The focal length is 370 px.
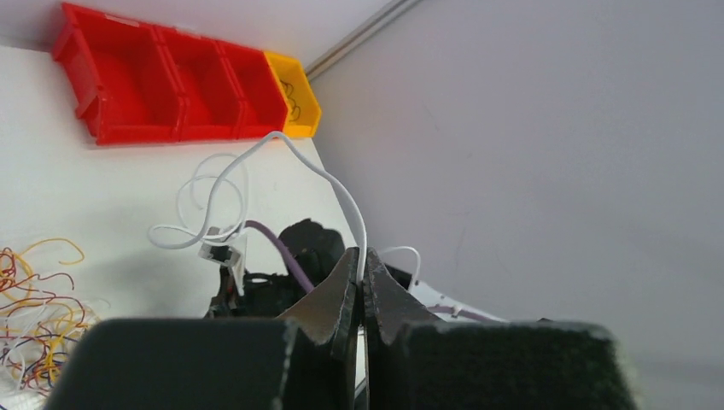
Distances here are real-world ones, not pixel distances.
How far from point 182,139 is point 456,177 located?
559 millimetres

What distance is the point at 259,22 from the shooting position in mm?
695

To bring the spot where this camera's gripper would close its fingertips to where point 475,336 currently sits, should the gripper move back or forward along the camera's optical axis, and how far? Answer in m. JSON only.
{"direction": "back", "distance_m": 0.118}

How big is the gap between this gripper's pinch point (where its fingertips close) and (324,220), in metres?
0.732

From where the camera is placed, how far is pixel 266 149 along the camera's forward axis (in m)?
0.810

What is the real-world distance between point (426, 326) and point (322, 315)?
4.9 cm

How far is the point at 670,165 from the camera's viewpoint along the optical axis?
634mm

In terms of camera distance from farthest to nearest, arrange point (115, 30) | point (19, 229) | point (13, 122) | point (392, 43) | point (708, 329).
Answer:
point (392, 43), point (708, 329), point (115, 30), point (13, 122), point (19, 229)

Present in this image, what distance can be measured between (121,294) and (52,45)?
0.377m

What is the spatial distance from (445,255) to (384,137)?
32.1cm

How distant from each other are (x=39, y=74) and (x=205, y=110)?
0.244 m

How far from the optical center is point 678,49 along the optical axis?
0.607m

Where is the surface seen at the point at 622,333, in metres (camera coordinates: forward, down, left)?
(0.712, 0.252, -0.505)

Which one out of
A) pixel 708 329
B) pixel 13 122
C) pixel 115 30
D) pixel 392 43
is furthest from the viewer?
pixel 392 43

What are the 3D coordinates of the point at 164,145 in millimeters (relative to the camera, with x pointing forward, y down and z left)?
(615, -101, 342)

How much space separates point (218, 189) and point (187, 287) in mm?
192

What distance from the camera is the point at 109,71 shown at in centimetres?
57.4

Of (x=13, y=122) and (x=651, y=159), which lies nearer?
(x=13, y=122)

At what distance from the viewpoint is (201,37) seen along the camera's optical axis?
65.2 cm

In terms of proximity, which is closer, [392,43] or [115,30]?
[115,30]

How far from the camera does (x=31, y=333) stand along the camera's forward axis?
1.308 feet

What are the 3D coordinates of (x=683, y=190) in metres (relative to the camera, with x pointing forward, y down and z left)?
(0.630, -0.027, -0.553)

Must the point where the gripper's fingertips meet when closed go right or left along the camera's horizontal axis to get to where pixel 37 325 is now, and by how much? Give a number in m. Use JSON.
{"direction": "left", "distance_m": 0.368}

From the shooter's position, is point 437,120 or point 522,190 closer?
point 522,190

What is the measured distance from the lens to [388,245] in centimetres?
94.5

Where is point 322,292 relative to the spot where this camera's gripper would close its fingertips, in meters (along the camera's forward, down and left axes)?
(-0.056, 0.004, 0.010)

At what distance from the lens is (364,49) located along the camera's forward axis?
893 mm
